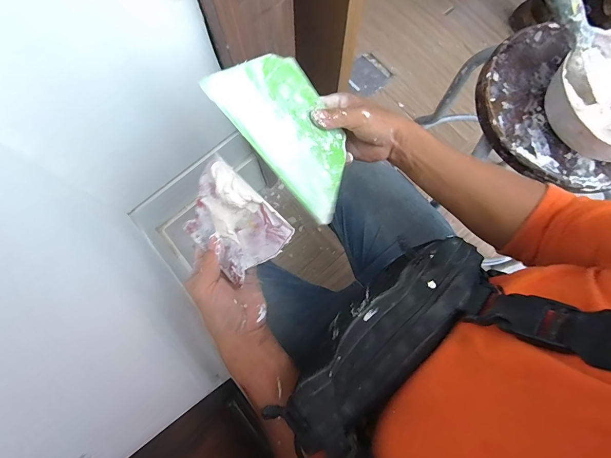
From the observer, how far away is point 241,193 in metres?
0.34

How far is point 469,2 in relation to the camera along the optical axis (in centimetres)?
108.7

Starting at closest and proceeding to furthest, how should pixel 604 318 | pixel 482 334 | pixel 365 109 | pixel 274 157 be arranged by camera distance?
pixel 604 318 → pixel 482 334 → pixel 274 157 → pixel 365 109

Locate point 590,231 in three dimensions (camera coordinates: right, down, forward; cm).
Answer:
(26.7, 0.2, 30.7)

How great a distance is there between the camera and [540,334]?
0.720 ft

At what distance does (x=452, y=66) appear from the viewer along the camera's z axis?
1015mm

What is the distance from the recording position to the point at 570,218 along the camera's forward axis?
1.093 feet

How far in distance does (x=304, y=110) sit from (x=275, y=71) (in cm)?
5.0

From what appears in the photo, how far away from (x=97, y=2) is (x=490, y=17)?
114.3 centimetres

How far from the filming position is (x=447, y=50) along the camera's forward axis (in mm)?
1041

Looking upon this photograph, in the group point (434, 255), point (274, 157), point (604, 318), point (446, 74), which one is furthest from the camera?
point (446, 74)

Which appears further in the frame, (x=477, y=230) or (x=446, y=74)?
(x=446, y=74)

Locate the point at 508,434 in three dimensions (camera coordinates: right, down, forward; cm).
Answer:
(12.5, 12.6, 20.2)

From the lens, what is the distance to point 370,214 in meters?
0.57

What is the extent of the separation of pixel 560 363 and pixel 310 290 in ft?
1.36

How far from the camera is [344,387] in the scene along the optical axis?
0.30m

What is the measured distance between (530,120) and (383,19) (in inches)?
32.18

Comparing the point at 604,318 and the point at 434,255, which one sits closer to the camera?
the point at 604,318

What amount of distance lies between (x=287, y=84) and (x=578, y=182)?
39.9 cm

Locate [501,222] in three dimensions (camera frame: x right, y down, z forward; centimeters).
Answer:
(23.8, -0.8, 40.0)

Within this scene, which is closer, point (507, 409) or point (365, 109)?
point (507, 409)

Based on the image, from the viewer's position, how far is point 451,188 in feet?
1.36

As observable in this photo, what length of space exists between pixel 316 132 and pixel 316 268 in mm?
561
